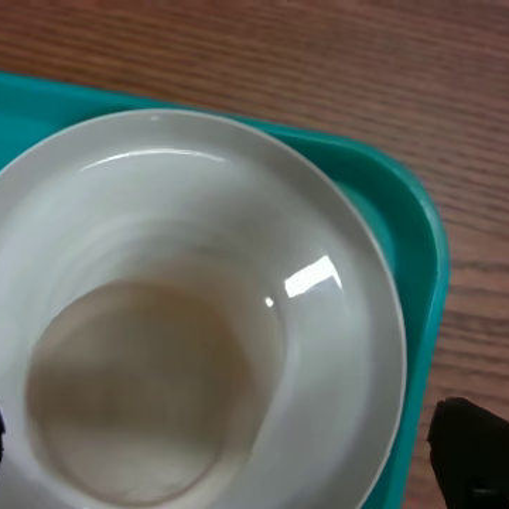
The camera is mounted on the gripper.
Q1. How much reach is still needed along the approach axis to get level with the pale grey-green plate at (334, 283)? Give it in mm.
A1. The approach depth from the fingertips to the pale grey-green plate at (334, 283) is about 86mm.

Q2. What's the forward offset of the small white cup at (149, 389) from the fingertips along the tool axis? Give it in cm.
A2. Looking down the gripper's axis, the fingertips are behind the small white cup at (149, 389) by 7.6cm.

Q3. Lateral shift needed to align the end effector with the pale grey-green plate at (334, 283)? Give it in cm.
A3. The side-to-side move that centers the gripper on the pale grey-green plate at (334, 283) is 4.6cm to the right.

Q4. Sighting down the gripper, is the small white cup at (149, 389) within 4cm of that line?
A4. no

